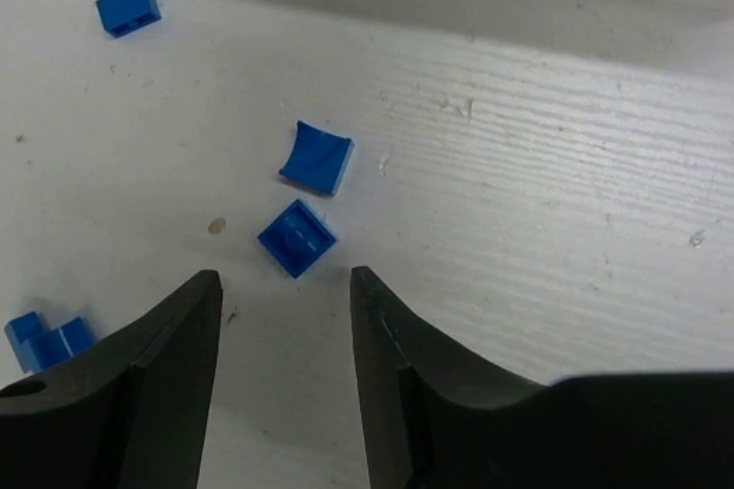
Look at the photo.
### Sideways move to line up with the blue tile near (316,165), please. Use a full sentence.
Relative to the jaws, the side-to-side position of the blue tile near (316,165) is 0.9 cm to the right.

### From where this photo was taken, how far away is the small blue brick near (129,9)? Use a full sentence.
The small blue brick near (129,9) sits 16.3 cm from the camera.

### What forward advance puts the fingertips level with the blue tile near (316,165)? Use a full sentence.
The approach depth from the fingertips to the blue tile near (316,165) is about 2.6 cm.

